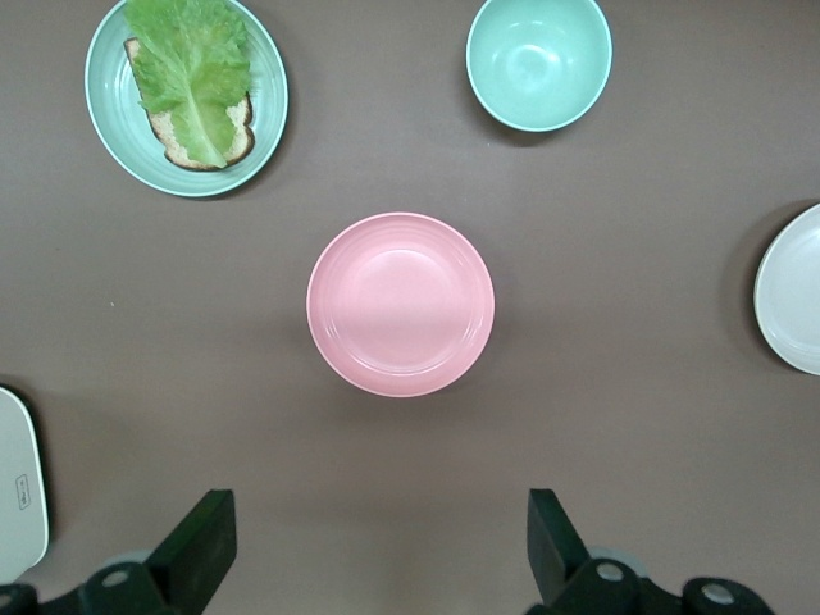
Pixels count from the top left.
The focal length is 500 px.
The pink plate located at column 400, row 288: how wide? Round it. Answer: 8 inches.
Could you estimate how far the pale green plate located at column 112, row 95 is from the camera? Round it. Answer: 19 inches.
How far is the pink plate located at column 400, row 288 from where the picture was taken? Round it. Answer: 21 inches.
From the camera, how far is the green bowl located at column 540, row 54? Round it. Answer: 20 inches.
